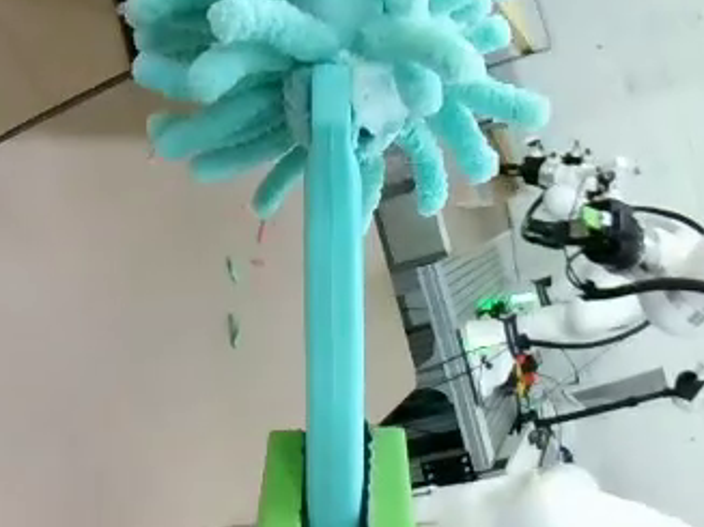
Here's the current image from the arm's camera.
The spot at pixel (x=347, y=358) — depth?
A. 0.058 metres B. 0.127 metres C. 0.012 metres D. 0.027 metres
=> B
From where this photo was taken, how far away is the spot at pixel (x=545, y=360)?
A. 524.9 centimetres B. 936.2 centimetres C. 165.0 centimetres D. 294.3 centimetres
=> D
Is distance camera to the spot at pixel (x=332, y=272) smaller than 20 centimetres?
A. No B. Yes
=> B
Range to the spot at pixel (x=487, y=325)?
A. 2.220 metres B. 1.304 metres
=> A
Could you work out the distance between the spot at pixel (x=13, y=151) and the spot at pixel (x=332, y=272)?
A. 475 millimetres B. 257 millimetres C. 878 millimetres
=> A
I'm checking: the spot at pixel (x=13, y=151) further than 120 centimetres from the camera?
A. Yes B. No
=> B
